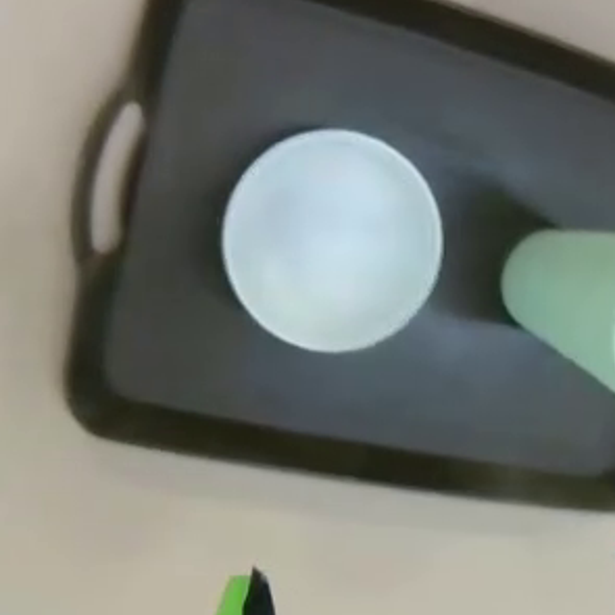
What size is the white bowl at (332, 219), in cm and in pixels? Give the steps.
Physical size ≈ 12.8 cm
Edge pixels: (332, 130), (332, 351)
Apparent size = 351 - 130 = 221 px
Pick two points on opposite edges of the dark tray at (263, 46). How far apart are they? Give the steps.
Physical size ≈ 31.0 cm
Edge pixels: (326, 471), (455, 9)
Apparent size = √((455 - 326)² + (471 - 9)²) = 480 px
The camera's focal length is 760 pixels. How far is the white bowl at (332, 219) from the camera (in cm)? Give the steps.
Distance = focal length · physical size / apparent size = 760 · 12.8 / 221 = 44.0 cm
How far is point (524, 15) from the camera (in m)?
0.486
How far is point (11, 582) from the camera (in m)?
0.425
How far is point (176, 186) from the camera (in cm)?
42.4
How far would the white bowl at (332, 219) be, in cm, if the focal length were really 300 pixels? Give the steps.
Distance = focal length · physical size / apparent size = 300 · 12.8 / 221 = 17.4 cm
